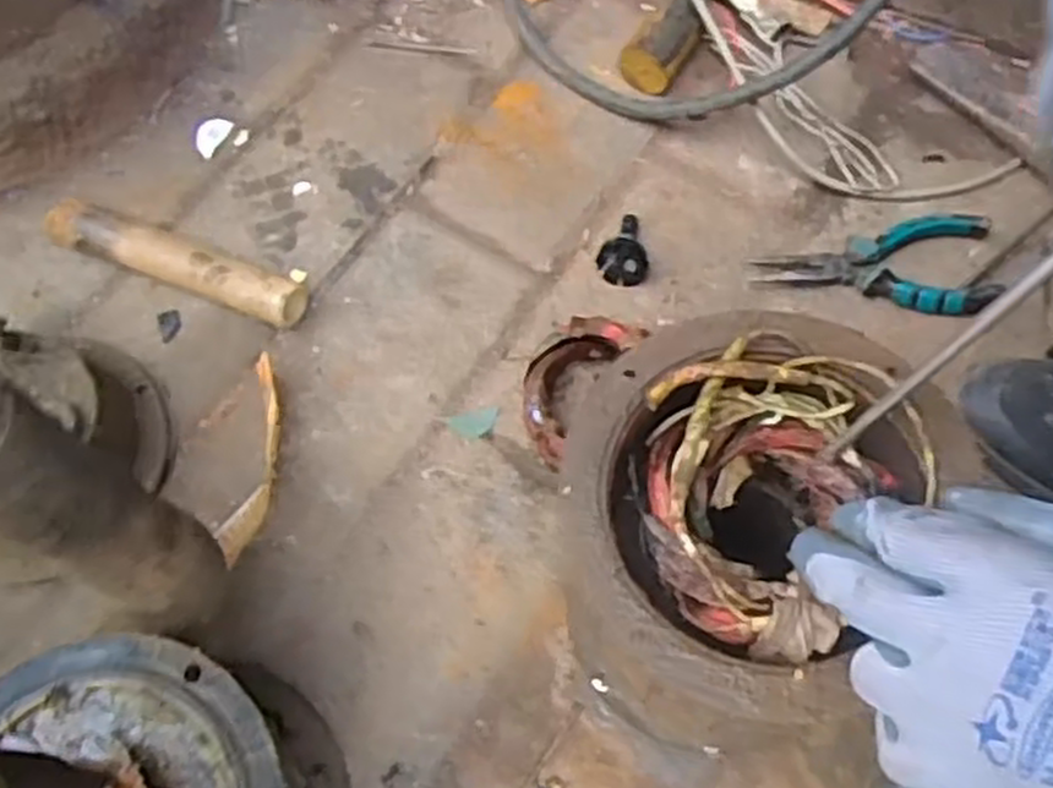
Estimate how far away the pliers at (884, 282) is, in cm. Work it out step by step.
Opposite edges: (753, 280), (989, 232)
Physical span across the view ~ 15.8 cm
Span in pixels = sqrt((989 - 753)**2 + (280 - 232)**2) = 241 px
Focal length ~ 950 px
Depth = focal length * physical span / span in pixels = 950 * 15.8 / 241 = 62.3 cm
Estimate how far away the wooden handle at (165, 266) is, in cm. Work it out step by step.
Opposite edges: (48, 211), (306, 311)
Physical span across the view ~ 18.5 cm
Span in pixels = sqrt((306 - 48)**2 + (311 - 211)**2) = 277 px
Depth = focal length * physical span / span in pixels = 950 * 18.5 / 277 = 63.4 cm
